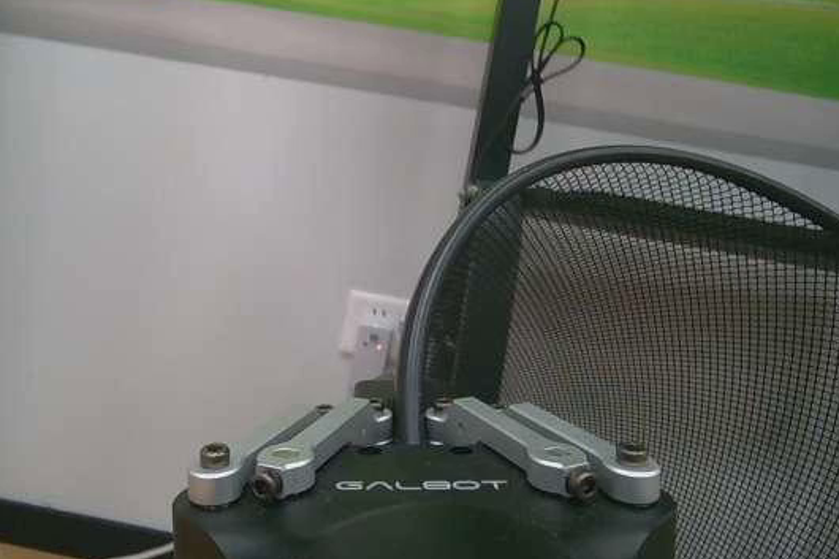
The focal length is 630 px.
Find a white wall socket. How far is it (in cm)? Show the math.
Position in the image: (369, 309)
Edge pixels: (344, 320), (392, 329)
Size in the image = sqrt((392 - 344)^2 + (329 - 320)^2) = 49 px
Physical size: about 6.4 cm
Distance = focal length * physical size / size in the image = 630 * 6.4 / 49 = 82.3 cm
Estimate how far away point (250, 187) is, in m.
0.812
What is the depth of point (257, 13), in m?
0.799
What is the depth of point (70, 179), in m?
0.822
